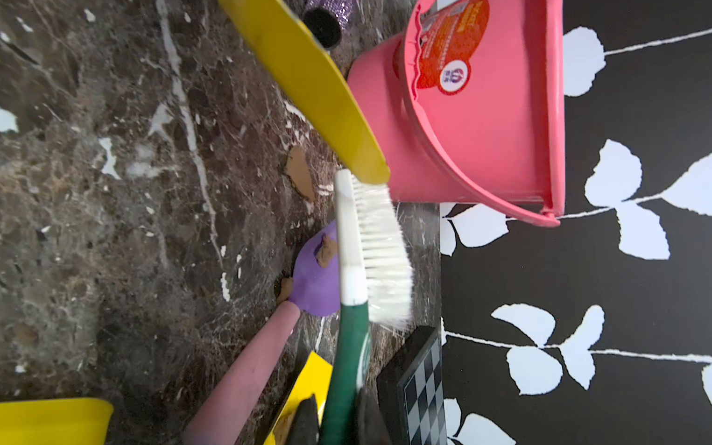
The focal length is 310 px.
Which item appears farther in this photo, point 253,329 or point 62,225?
point 253,329

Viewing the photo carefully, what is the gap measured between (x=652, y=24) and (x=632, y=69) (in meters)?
0.060

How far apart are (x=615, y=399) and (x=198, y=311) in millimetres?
606

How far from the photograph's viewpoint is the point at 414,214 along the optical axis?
48.6cm

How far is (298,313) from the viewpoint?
23.0 cm

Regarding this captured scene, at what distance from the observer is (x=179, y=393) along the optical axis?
16.8 centimetres

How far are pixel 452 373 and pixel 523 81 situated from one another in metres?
0.532

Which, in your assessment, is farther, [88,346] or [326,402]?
[88,346]

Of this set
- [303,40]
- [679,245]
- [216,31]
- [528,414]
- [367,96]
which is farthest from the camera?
[528,414]

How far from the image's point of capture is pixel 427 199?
34.1 centimetres

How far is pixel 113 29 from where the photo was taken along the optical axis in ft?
0.482

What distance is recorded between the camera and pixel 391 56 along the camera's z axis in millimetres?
291

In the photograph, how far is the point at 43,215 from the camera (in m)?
0.121

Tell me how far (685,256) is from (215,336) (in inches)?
23.84

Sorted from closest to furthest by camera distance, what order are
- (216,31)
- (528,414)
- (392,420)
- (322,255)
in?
(216,31), (322,255), (392,420), (528,414)

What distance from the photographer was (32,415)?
10.4 cm

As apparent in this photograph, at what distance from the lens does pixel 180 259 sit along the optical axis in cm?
17.1

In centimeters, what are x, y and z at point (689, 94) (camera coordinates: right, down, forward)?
(45.4, -16.3, 47.3)

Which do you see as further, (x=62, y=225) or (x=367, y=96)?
(x=367, y=96)

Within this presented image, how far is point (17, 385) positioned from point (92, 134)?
0.102m

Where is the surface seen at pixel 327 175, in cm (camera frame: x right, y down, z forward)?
(-2.8, -4.1, 29.7)

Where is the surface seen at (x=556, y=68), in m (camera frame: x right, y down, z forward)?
(0.121, -0.087, 0.204)

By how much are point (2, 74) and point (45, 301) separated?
0.281ft
